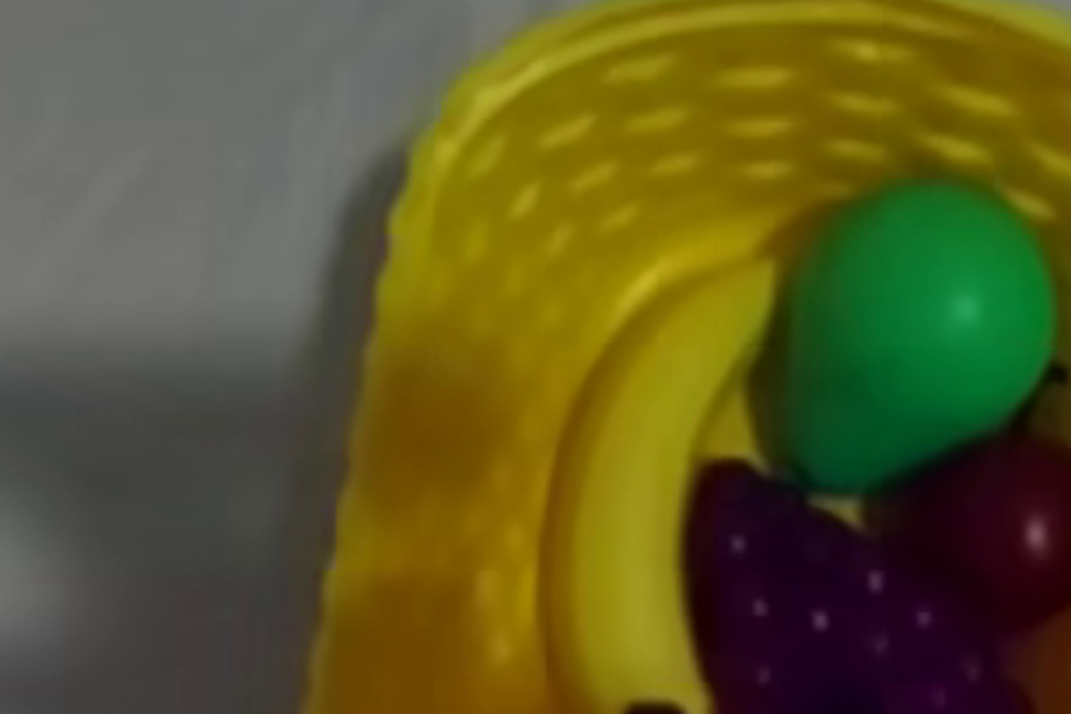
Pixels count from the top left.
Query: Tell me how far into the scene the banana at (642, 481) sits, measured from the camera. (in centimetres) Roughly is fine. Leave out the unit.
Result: 33
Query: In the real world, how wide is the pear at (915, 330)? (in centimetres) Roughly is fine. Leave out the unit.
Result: 8
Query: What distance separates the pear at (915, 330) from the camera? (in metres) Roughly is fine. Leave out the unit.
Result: 0.31
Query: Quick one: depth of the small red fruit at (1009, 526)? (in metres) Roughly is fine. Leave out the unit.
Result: 0.31
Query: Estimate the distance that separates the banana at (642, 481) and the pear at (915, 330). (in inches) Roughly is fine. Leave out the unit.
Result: 3
